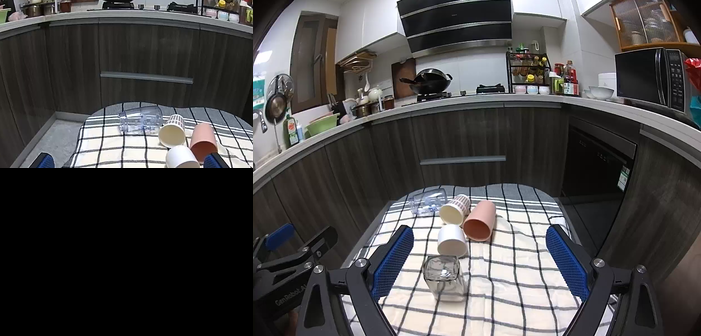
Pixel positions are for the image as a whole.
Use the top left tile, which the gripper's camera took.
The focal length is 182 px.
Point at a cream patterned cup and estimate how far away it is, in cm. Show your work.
Pixel: (172, 131)
Edges: (158, 133), (185, 128)
Span in pixels = √((185 − 158)² + (133 − 128)²) = 27 px
Physical span ≈ 7.5 cm
Depth = focal length × physical span ÷ span in pixels = 182 × 7.5 ÷ 27 = 50.6 cm
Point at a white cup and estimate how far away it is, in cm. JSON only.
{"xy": [181, 163], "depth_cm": 35.4}
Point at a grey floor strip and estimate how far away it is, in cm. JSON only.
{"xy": [54, 138], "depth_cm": 122.1}
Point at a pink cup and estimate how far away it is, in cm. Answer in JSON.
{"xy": [203, 143], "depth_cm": 43.2}
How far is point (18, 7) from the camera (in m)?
1.266
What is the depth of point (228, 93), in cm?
109.3
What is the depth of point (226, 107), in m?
1.144
